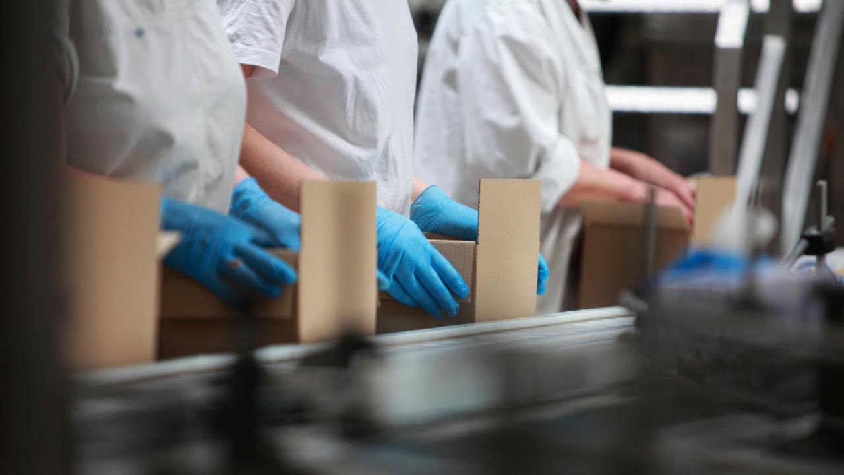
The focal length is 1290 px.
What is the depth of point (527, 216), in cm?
156.6
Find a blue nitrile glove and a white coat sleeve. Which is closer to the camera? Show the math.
Blue nitrile glove: pixel (454, 222), depth ≈ 177.3 cm
White coat sleeve: pixel (515, 102), depth ≈ 241.4 cm
Comparison: 177.3 < 241.4
Closer to the camera: blue nitrile glove
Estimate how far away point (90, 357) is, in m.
1.130
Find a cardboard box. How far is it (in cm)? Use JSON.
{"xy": [299, 304], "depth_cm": 127.5}
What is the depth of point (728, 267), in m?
1.453
